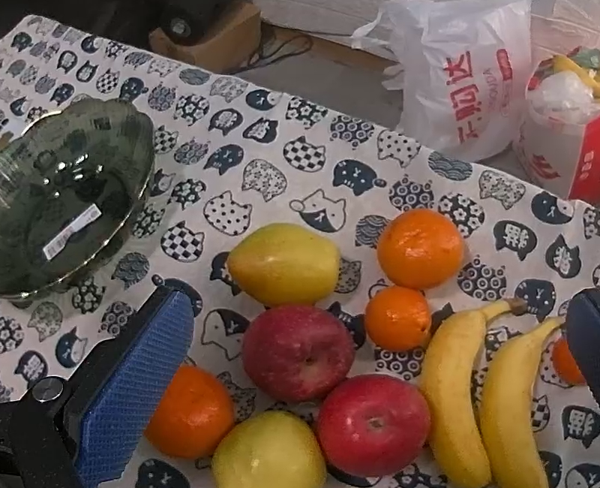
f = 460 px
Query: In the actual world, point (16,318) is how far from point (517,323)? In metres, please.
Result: 0.445 m
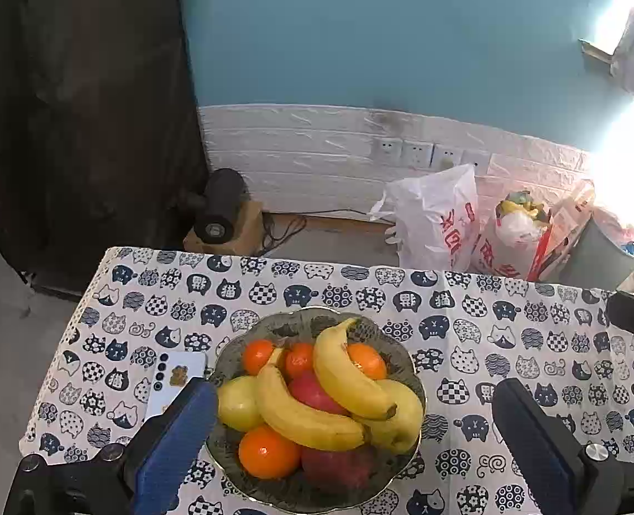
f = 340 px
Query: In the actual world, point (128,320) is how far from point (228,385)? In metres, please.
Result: 0.233 m
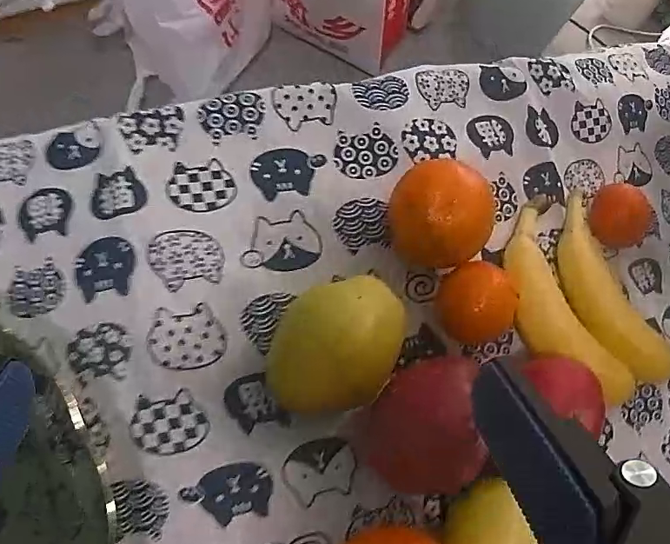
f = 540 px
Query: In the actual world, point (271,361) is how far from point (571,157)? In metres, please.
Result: 0.278 m
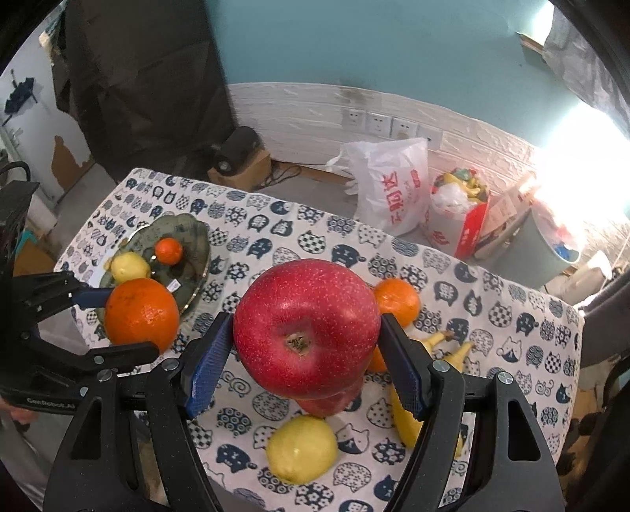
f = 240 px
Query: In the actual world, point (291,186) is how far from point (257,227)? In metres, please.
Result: 0.651 m
